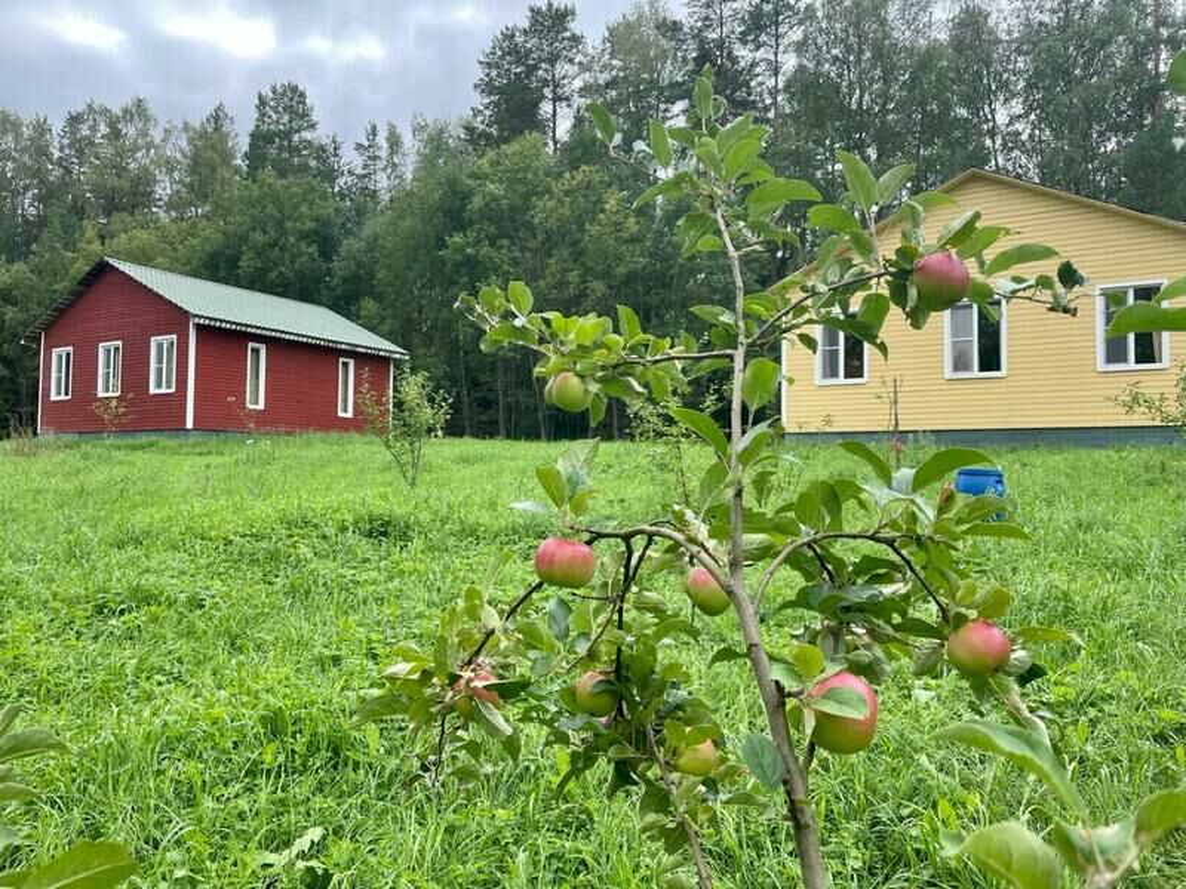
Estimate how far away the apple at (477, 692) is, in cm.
80.8
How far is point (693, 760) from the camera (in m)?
0.88
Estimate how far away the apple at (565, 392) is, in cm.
86.8
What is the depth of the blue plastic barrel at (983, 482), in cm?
482.8
